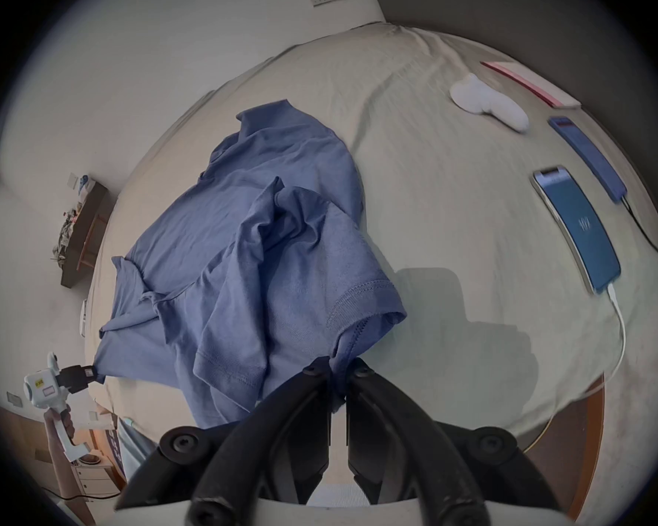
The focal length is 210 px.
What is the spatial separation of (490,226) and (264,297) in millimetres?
217

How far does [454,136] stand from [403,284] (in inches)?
7.82

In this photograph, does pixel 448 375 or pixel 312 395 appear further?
pixel 448 375

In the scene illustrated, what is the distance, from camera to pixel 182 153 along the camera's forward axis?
510 millimetres

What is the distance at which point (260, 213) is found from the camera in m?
0.19

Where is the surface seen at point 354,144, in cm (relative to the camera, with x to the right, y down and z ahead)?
(3.2, -15.2, 24.1)

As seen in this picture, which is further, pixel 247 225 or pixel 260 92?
pixel 260 92

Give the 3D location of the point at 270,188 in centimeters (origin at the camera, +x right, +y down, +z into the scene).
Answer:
(-6.1, -7.8, 20.6)

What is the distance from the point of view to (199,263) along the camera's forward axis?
0.832 feet

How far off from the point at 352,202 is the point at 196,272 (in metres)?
0.22

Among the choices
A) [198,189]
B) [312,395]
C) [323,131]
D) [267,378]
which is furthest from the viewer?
[198,189]

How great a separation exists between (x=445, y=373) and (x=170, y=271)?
1.241ft

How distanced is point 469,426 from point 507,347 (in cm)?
6.7

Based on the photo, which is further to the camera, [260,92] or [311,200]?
[260,92]

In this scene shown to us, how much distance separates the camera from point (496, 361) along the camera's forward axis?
113mm

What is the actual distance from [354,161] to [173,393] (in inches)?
15.23

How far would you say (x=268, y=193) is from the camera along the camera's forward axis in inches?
7.95

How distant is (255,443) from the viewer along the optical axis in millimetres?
42

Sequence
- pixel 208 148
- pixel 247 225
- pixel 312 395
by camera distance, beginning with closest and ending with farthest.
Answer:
pixel 312 395, pixel 247 225, pixel 208 148

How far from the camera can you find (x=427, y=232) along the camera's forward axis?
6.69 inches

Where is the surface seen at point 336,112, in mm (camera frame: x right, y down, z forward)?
(9, -244, 286)

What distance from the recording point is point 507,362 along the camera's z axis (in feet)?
0.36

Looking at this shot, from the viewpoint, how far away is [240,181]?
283 mm
